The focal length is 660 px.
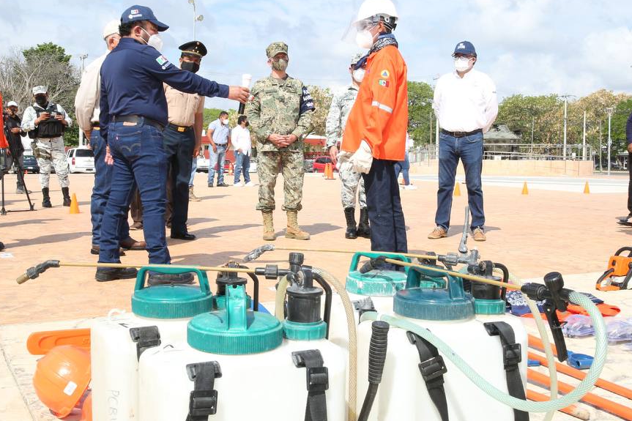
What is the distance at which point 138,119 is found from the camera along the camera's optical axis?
4.62m

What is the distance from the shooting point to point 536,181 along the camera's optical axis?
2822cm

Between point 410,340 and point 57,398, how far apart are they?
1540mm

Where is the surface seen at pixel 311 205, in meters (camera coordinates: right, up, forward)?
(-0.09, 0.10, 12.53)

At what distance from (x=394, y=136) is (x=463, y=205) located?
9104mm

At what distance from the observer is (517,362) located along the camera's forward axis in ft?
5.98

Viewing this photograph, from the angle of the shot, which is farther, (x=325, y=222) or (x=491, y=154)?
(x=491, y=154)

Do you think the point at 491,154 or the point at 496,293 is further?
the point at 491,154

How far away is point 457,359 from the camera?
1.63m

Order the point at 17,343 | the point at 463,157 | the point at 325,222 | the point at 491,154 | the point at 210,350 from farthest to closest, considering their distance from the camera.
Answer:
1. the point at 491,154
2. the point at 325,222
3. the point at 463,157
4. the point at 17,343
5. the point at 210,350

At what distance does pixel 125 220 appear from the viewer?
19.1 feet

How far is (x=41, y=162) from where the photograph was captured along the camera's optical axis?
471 inches

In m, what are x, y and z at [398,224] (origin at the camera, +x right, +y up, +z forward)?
(0.57, -0.10, 4.61)

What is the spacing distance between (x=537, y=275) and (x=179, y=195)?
12.8ft

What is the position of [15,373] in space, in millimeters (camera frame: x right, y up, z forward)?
(-1411, -762, 3076)

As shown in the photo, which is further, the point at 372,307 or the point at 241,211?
the point at 241,211

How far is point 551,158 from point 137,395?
62.9m

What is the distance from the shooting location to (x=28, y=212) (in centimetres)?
1057

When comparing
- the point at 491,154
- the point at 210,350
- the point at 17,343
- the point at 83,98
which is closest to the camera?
the point at 210,350

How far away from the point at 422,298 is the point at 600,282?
3.87m

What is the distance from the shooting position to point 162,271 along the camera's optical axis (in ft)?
6.72

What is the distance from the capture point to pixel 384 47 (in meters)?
4.53

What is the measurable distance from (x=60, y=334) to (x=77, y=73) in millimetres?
54219
